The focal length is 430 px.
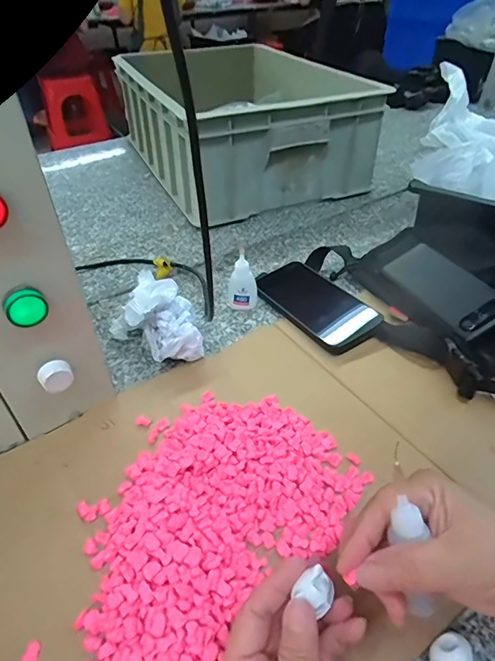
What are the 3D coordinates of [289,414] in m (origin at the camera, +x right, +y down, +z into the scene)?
(0.039, 0.078, 0.396)

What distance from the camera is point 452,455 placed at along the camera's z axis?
1.231 feet

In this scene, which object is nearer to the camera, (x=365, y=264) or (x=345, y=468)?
(x=345, y=468)

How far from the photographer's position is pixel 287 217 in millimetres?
719

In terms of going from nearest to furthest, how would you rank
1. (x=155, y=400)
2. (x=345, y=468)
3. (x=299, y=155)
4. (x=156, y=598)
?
1. (x=156, y=598)
2. (x=345, y=468)
3. (x=155, y=400)
4. (x=299, y=155)

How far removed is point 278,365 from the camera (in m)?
0.460

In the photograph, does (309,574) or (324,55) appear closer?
(309,574)

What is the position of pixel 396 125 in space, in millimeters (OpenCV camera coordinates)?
(377, -516, 1079)

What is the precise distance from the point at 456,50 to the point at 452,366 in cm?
144.1

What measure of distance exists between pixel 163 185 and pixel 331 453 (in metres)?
0.628

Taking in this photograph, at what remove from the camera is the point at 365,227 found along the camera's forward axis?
0.693m

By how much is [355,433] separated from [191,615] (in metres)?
0.199

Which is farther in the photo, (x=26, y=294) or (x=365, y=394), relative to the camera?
(x=365, y=394)

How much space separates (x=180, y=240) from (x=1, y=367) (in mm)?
382

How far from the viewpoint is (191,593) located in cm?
27.3

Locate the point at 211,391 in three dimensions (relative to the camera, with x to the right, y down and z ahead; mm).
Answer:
(-36, 61, 430)

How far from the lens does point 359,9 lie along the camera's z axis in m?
2.051

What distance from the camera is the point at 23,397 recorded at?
0.361 m

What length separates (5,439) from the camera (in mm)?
378

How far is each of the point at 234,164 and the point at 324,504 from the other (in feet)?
1.650

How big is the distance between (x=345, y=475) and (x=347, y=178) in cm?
57.0

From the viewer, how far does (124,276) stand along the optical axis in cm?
59.1

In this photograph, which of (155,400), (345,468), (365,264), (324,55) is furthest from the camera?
(324,55)
